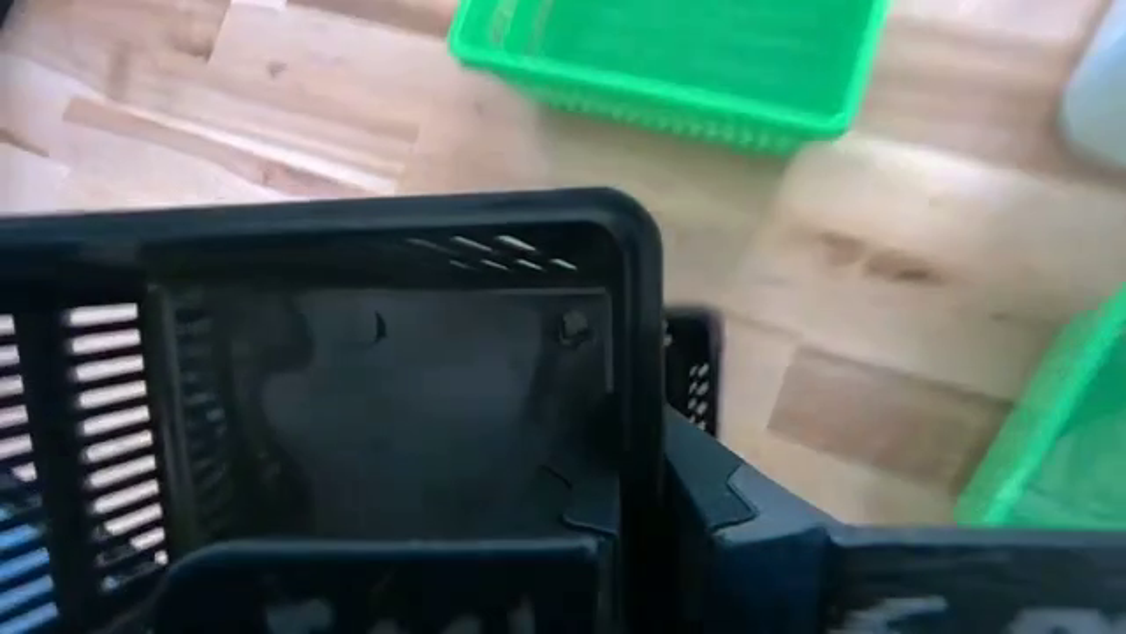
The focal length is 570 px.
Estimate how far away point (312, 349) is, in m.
0.146
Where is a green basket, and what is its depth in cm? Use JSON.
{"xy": [741, 73], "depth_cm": 25.7}
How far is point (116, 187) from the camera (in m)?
0.353
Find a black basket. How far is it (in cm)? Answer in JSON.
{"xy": [224, 331], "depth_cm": 14.9}
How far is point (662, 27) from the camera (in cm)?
26.9
